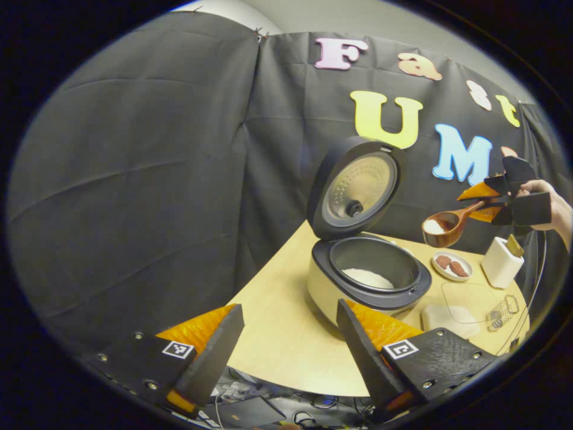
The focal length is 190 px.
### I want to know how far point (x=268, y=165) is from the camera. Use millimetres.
985 mm

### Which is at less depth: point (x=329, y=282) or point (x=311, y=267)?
point (x=329, y=282)

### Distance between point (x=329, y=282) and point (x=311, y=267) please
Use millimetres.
83 mm

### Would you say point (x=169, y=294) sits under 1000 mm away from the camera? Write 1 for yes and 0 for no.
1

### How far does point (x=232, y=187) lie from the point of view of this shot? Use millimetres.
932 mm

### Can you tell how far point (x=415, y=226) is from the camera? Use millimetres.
825 mm

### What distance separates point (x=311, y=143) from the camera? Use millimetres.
883 mm

